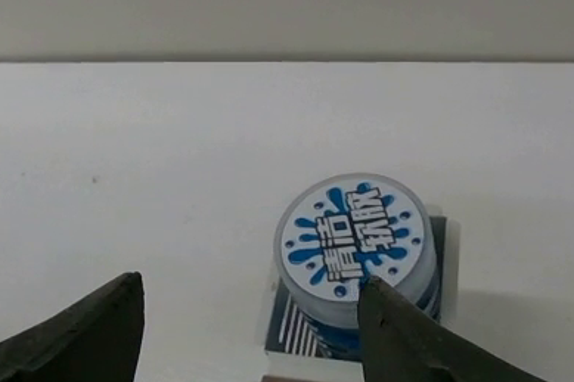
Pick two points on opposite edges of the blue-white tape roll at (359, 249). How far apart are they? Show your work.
Real span: about 6.3 cm
Edge pixels: (291, 299), (428, 216)
Apparent span = sqrt((428 - 291)^2 + (299 - 216)^2) = 160 px
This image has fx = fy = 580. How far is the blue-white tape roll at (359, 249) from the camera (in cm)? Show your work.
Distance from the camera = focal length * real span / apparent span = 580 * 6.3 / 160 = 22.8 cm
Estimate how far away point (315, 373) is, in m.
0.24
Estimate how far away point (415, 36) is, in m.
0.46
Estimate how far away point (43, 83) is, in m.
0.60
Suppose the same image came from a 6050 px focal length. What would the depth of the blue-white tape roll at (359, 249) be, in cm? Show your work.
Distance from the camera = focal length * real span / apparent span = 6050 * 6.3 / 160 = 238.2 cm
